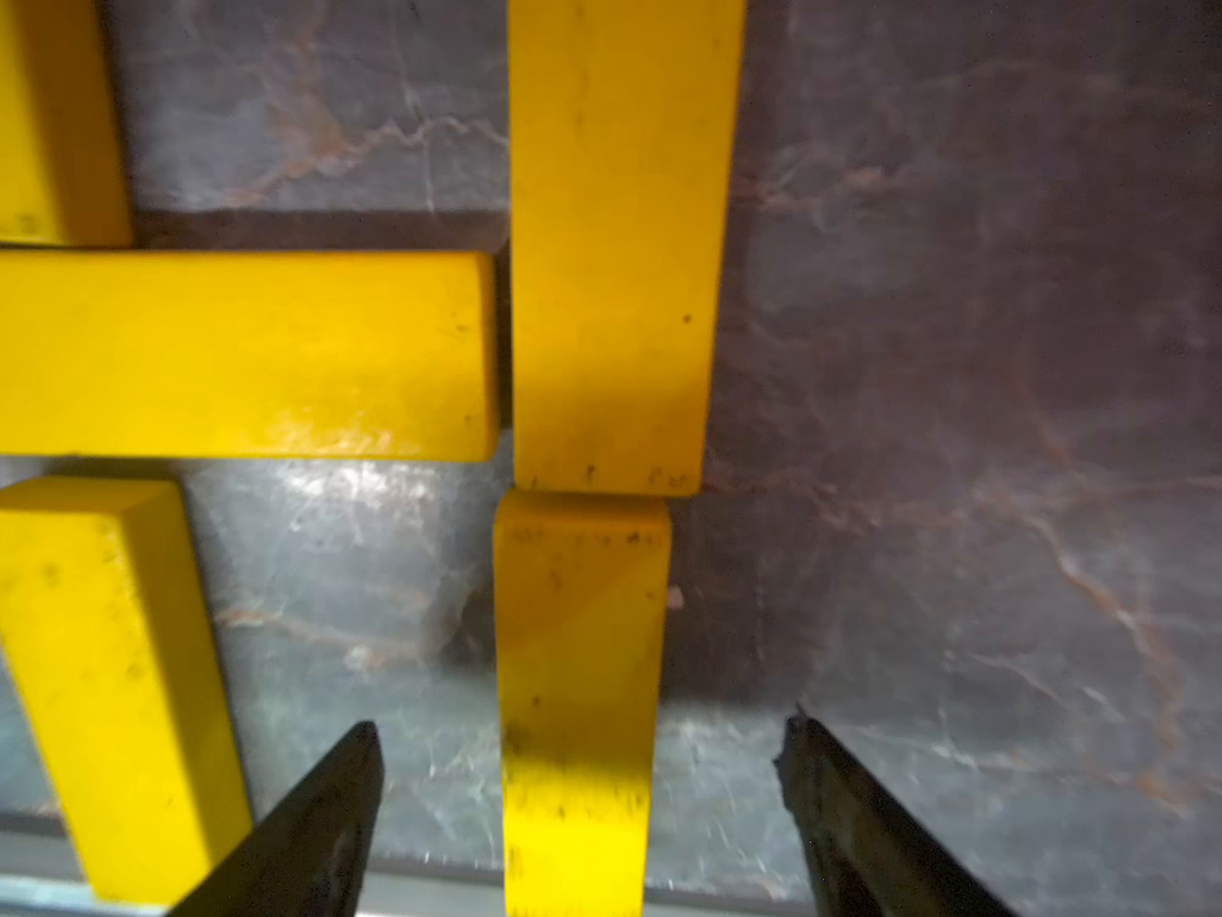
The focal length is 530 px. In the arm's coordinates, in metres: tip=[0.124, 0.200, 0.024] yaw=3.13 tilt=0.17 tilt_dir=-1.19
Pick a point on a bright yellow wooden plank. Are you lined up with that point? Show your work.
Bright yellow wooden plank: at (579, 633)
Going straight down, the gripper lands at: (584, 739)
Error right in the picture ≈ 0.000 m
Error up in the picture ≈ 0.022 m
Picture right, in the arm's axes = (cos(yaw), sin(yaw)) = (cos(3.13), sin(3.13)) = (-1.000, 0.012)
Picture up, in the arm's axes = (-sin(yaw), cos(yaw)) = (-0.012, -1.000)
Move = error right * picture right + error up * picture up = 0.000 * (-1.000, 0.012) + 0.022 * (-0.012, -1.000) = (0.000, -0.022) m
Goal = tip + move = (0.124, 0.200) + (0.000, -0.022) = (0.124, 0.178) m
Length of the move = sqrt(0.000^2 + (-0.022)^2) = 0.022 m
Lined up (within 0.02 m)? 0.022 >= 0.02, so no
